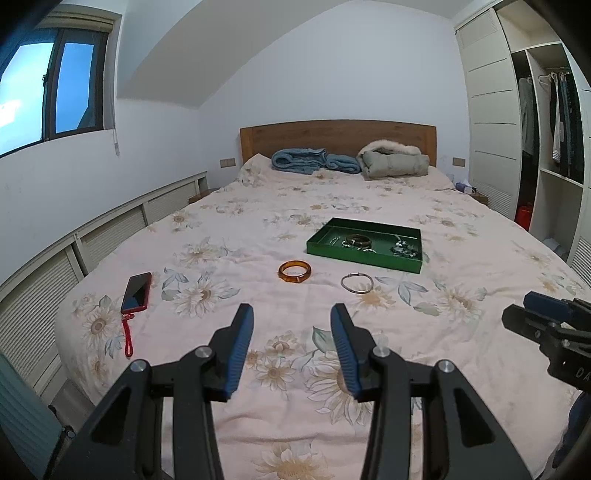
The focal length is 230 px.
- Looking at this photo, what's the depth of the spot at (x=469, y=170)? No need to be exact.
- 1.7 metres.
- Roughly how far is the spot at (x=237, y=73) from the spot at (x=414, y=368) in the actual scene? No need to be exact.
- 2.5 metres.
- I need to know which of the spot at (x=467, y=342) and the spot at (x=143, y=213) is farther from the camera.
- The spot at (x=143, y=213).
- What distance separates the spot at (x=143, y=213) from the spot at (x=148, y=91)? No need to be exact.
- 1.0 metres.
